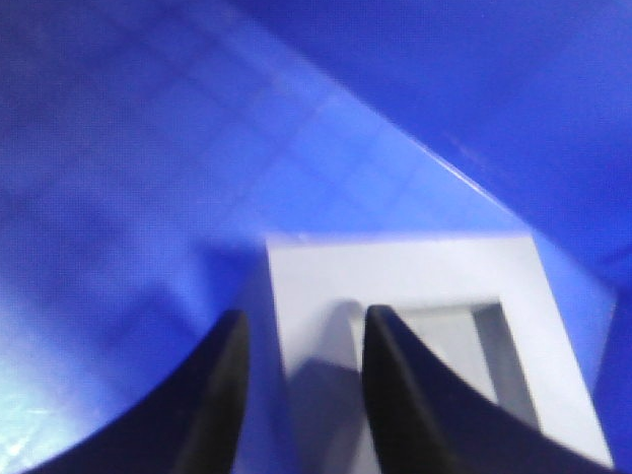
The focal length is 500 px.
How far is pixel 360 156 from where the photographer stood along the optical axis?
0.850ft

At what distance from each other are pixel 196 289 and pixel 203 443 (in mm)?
149

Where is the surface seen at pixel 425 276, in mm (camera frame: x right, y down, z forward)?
(33, 12, 152)

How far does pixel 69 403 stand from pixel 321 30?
0.677ft

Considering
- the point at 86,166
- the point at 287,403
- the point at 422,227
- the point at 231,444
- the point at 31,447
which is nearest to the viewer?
the point at 231,444

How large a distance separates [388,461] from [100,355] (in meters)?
0.136

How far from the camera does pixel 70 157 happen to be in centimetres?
22.6

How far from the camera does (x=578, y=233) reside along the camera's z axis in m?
0.277

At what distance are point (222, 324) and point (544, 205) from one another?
0.736 feet

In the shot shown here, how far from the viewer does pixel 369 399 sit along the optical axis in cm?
11.9

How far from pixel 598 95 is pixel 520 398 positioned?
0.140 meters

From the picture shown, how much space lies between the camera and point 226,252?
0.230 meters

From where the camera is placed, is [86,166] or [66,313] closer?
[66,313]

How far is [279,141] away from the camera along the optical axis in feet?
0.869

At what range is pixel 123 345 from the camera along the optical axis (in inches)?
7.94

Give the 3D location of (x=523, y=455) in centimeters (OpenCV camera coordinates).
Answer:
(2.6, 2.8, 6.6)

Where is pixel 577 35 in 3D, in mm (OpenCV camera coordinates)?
(104, -81, 200)

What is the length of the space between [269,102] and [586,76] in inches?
5.99

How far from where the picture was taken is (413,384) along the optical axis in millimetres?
87

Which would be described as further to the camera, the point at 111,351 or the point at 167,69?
the point at 167,69

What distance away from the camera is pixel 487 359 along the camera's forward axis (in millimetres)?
164

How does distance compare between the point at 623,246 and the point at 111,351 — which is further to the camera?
the point at 623,246

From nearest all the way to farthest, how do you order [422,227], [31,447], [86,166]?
[31,447] → [86,166] → [422,227]
